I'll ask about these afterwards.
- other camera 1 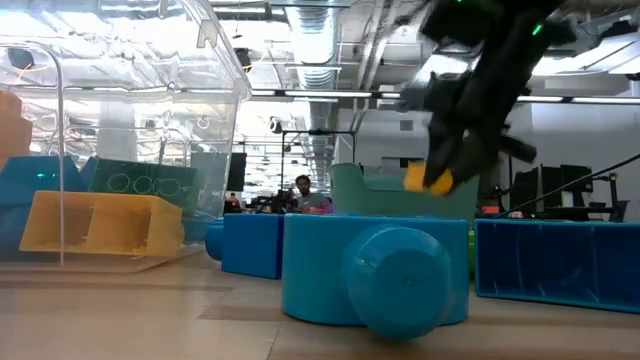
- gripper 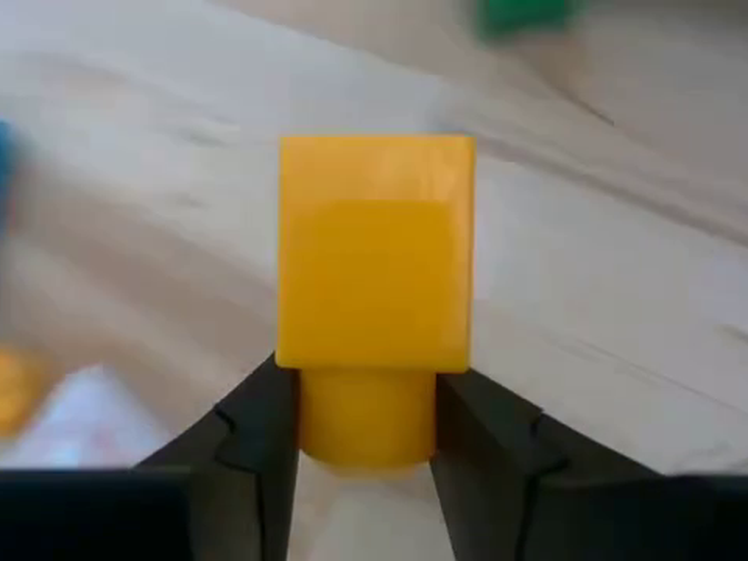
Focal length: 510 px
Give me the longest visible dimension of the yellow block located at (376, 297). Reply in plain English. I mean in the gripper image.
Looks like 5.6 centimetres.
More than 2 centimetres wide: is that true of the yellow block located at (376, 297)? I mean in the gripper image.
Yes.
